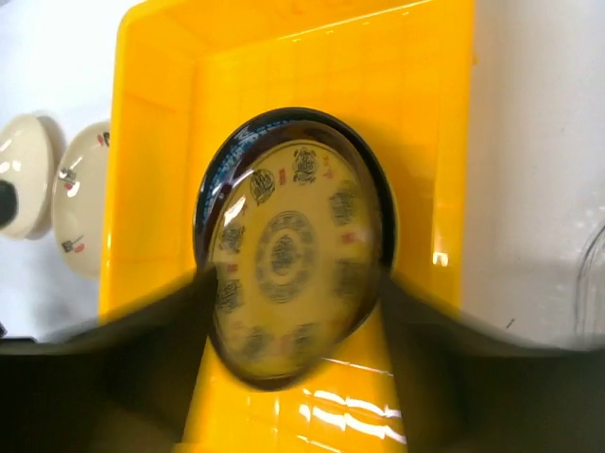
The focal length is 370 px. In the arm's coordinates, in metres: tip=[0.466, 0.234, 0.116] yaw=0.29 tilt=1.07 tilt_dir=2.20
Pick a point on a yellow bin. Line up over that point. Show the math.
Yellow bin: pixel (383, 65)
Where the gripper would land: (336, 269)
Error right in the image: about 0.005 m
Error up in the image: about 0.127 m
Image right, in the arm's axes = (cos(yaw), sin(yaw)) = (cos(0.29), sin(0.29)) = (0.958, 0.286)
Image up, in the arm's axes = (-sin(yaw), cos(yaw)) = (-0.286, 0.958)
Move = error right * image right + error up * image up = 0.005 * (0.958, 0.286) + 0.127 * (-0.286, 0.958) = (-0.032, 0.123) m
New position = tip + move = (0.466, 0.234) + (-0.032, 0.123) = (0.434, 0.357) m
Length of the move = sqrt((-0.032)^2 + 0.123^2) = 0.127 m
Already lined up (within 0.02 m)? 0.127 >= 0.02, so no
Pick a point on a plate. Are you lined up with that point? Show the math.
Plate: pixel (80, 179)
Where the gripper would land: (336, 269)
Error right in the image: about -0.332 m
Error up in the image: about 0.090 m
Image right, in the arm's axes = (cos(yaw), sin(yaw)) = (cos(0.29), sin(0.29)) = (0.958, 0.286)
Image up, in the arm's axes = (-sin(yaw), cos(yaw)) = (-0.286, 0.958)
Move = error right * image right + error up * image up = -0.332 * (0.958, 0.286) + 0.090 * (-0.286, 0.958) = (-0.344, -0.009) m
New position = tip + move = (0.466, 0.234) + (-0.344, -0.009) = (0.122, 0.225) m
Length of the move = sqrt((-0.344)^2 + (-0.009)^2) = 0.344 m
Lined up (within 0.02 m)? 0.344 >= 0.02, so no
